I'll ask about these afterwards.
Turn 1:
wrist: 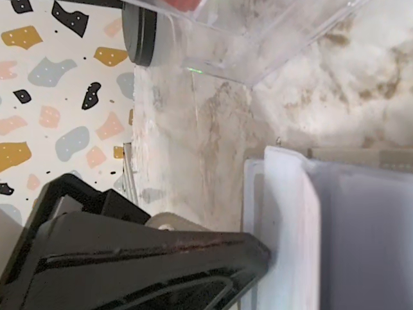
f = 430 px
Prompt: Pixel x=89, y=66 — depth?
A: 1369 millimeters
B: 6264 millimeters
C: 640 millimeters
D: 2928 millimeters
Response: C: 640 millimeters

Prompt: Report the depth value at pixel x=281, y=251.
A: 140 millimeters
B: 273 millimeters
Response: A: 140 millimeters

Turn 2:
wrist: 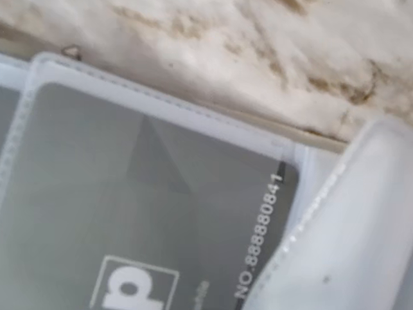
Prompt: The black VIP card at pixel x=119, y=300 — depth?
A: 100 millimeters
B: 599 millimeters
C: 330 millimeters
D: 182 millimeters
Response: A: 100 millimeters

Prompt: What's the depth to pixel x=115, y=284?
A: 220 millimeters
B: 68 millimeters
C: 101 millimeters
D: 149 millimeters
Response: C: 101 millimeters

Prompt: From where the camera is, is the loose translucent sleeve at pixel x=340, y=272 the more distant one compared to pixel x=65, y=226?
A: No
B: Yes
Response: A: No

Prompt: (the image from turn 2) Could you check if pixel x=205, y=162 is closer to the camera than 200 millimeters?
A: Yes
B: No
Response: A: Yes

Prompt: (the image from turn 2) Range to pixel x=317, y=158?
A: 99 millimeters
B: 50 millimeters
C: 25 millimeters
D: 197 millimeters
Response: A: 99 millimeters

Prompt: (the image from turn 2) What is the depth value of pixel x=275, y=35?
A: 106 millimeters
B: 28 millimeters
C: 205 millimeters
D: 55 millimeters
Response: A: 106 millimeters

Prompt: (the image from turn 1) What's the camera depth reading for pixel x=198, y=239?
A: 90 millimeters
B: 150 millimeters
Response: B: 150 millimeters

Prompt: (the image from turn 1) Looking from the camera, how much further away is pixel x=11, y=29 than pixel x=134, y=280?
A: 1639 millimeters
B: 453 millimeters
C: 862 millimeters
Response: B: 453 millimeters

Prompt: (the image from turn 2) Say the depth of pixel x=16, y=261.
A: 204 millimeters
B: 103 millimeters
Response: B: 103 millimeters

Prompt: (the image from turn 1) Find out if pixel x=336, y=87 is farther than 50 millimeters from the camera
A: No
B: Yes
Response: B: Yes

